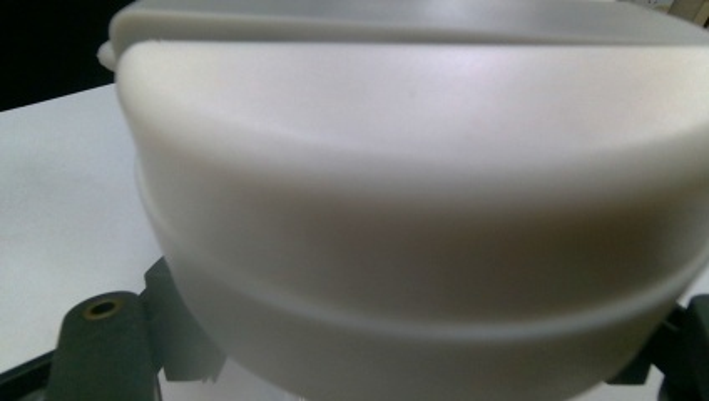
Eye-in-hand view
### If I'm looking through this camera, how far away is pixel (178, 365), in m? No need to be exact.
I'd say 0.07 metres.

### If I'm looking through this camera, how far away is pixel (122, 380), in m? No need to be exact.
I'd say 0.05 metres.

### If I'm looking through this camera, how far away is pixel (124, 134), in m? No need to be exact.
I'd say 0.29 metres.

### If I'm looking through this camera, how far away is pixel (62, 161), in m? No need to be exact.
I'd say 0.26 metres.

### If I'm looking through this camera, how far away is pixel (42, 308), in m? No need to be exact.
I'd say 0.16 metres.

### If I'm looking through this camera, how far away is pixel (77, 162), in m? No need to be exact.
I'd say 0.26 metres.

